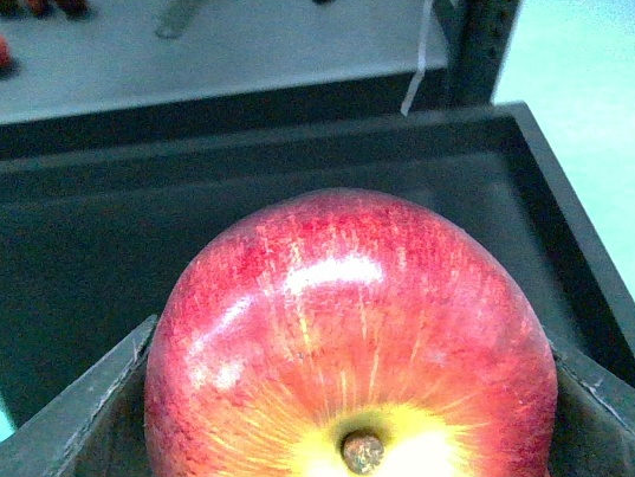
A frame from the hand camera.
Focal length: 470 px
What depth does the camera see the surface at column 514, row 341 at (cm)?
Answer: Approximately 7.3 cm
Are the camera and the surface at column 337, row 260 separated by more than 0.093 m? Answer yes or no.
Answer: No
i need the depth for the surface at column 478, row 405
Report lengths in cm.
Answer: Approximately 7.0 cm
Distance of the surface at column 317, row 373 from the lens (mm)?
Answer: Approximately 66 mm
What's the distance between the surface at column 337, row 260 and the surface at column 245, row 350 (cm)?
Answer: Approximately 1.8 cm
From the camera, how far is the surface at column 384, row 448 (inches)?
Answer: Approximately 2.9 in
